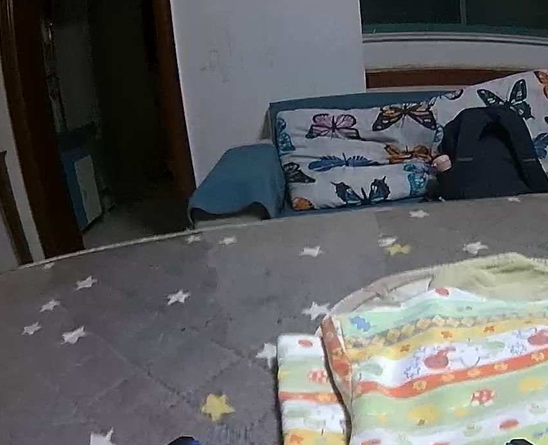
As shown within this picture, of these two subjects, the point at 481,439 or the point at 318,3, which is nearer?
the point at 481,439

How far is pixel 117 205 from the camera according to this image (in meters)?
3.515

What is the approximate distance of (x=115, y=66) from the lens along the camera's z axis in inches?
142.54

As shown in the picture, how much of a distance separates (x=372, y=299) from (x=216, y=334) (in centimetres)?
11.2

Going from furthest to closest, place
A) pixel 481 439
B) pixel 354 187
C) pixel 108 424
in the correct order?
1. pixel 354 187
2. pixel 108 424
3. pixel 481 439

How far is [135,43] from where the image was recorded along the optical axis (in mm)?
3560

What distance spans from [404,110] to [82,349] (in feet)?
5.006

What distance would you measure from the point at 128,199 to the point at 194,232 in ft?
10.523

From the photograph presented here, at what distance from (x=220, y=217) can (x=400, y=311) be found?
3.092 feet

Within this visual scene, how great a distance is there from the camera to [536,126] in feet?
5.225

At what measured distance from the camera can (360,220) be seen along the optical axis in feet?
1.631

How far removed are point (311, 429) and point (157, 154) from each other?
3.666 metres

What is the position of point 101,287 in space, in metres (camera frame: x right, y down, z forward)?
(-0.168, 0.056, 0.446)

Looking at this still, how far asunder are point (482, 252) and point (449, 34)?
1.782 meters

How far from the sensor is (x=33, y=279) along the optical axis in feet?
1.687

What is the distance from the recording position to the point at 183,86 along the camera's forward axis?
190.0cm

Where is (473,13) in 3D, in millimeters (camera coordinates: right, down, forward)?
(1003, -1184, 2306)

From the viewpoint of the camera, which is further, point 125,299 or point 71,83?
point 71,83

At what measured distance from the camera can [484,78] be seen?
1.820m

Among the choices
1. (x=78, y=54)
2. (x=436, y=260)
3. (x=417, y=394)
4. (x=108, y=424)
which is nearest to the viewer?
(x=417, y=394)

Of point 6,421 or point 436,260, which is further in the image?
point 436,260

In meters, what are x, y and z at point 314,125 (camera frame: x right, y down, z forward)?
(0.134, -0.348, 1.705)

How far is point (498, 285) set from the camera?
0.300 m
